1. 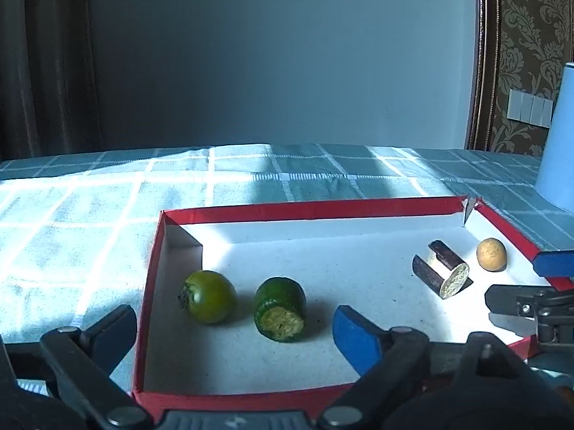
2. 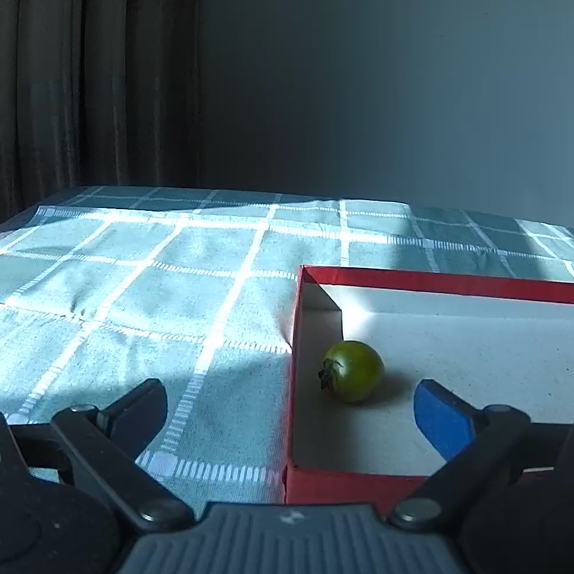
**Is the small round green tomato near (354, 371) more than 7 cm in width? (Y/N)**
N

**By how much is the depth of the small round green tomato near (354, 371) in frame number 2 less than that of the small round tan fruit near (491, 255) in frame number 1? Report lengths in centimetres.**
3.8 cm

